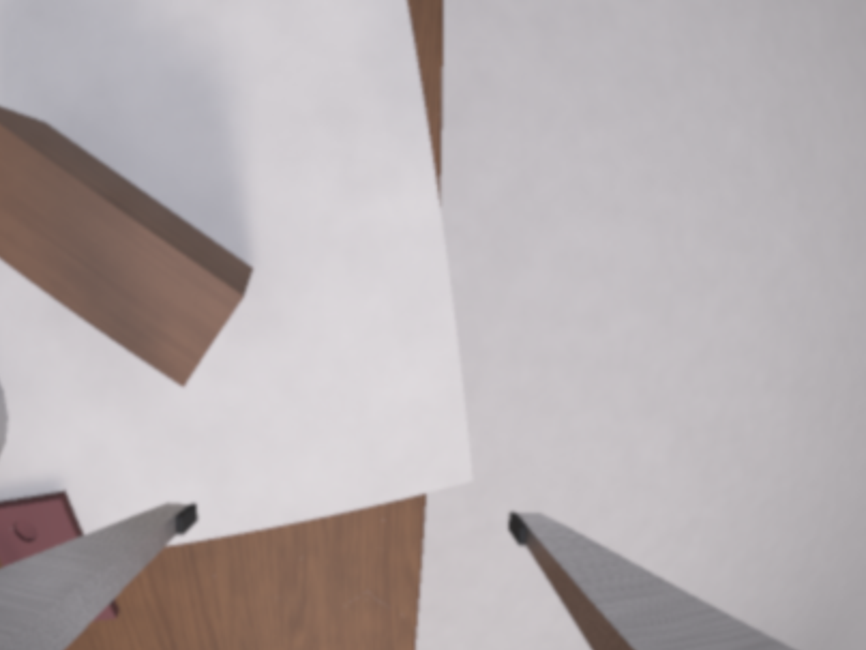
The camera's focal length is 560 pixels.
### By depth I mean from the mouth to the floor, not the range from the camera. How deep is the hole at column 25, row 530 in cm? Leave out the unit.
0.3

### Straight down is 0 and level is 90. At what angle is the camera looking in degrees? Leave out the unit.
20

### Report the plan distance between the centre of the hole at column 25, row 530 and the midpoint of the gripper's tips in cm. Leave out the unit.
18.1

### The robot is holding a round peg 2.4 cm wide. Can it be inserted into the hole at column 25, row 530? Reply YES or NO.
NO

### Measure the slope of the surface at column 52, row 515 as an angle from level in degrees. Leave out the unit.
1

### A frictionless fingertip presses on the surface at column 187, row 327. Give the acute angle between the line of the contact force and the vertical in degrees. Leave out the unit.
0

